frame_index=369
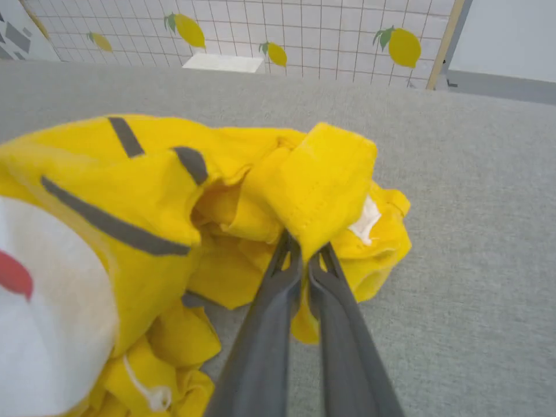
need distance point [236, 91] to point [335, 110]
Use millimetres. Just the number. 109
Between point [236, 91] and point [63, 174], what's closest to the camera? point [63, 174]
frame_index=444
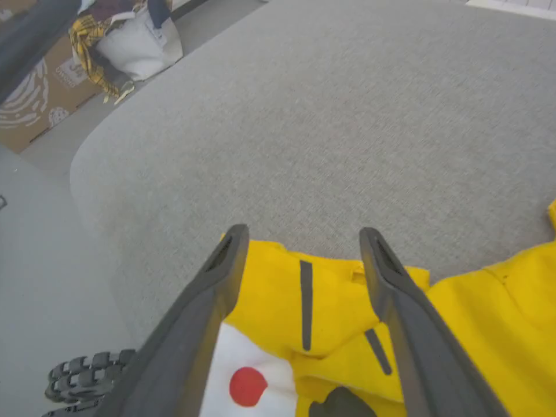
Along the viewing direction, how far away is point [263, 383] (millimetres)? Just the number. 151
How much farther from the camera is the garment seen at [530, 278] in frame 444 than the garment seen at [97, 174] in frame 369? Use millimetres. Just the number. 33
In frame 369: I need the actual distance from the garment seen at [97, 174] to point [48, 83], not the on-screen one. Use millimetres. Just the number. 376
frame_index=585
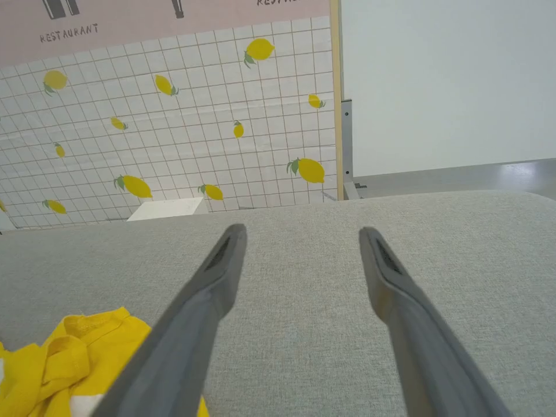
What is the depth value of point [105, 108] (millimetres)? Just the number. 845
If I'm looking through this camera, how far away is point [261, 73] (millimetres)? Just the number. 760
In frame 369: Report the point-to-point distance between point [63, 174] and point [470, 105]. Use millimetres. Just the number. 323
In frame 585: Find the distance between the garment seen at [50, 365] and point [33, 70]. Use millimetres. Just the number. 928
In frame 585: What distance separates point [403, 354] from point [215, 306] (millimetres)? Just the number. 49
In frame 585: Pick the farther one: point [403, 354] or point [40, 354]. point [40, 354]
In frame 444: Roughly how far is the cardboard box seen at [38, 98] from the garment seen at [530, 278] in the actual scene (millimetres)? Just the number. 1765
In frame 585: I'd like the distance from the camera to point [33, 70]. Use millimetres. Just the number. 800
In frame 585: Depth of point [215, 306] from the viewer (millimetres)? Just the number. 78
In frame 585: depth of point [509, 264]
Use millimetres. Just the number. 263
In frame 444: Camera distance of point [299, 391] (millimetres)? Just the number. 146
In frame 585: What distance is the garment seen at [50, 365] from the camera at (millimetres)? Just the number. 212
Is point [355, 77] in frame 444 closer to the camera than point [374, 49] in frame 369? yes
